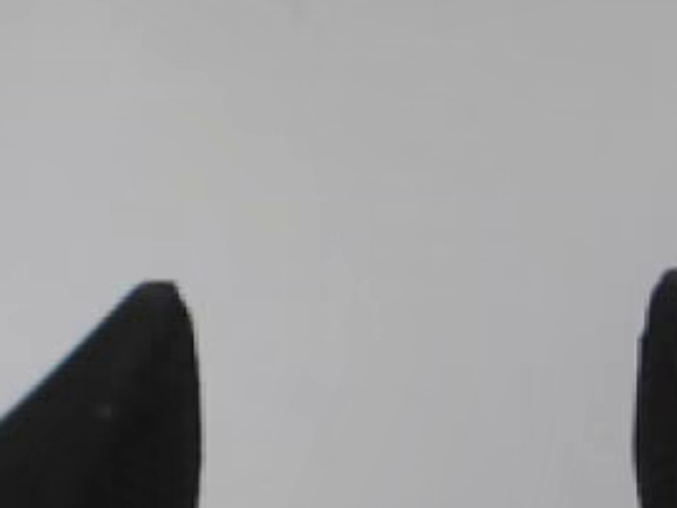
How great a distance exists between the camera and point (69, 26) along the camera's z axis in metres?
0.438

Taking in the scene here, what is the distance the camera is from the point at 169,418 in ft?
0.361

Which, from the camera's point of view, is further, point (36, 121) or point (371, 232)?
point (36, 121)

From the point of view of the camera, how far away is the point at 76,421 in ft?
0.309

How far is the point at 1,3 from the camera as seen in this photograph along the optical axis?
44.6 cm

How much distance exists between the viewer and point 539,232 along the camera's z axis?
0.381m

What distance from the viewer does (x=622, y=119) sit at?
0.402 meters

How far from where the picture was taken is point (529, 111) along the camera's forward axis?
1.334 feet

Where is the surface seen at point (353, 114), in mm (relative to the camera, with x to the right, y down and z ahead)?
(5, -46, 410)

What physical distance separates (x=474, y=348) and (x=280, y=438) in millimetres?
61

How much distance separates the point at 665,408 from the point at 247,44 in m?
0.336

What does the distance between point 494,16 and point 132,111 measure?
130 millimetres

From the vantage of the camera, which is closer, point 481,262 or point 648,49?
point 481,262

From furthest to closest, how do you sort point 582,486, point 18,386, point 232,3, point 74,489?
point 232,3 > point 18,386 > point 582,486 > point 74,489

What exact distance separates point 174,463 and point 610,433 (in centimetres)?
25.1

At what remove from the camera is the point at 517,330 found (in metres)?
0.364

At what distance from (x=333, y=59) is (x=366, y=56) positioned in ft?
0.037

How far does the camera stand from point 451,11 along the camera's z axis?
1.419 feet

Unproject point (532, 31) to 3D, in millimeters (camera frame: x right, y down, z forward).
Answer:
(68, -78, 425)

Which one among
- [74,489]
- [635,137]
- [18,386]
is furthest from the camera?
[635,137]

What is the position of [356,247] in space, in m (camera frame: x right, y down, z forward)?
(0.005, -0.002, 0.382)

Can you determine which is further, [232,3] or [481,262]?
[232,3]

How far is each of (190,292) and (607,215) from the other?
0.429ft
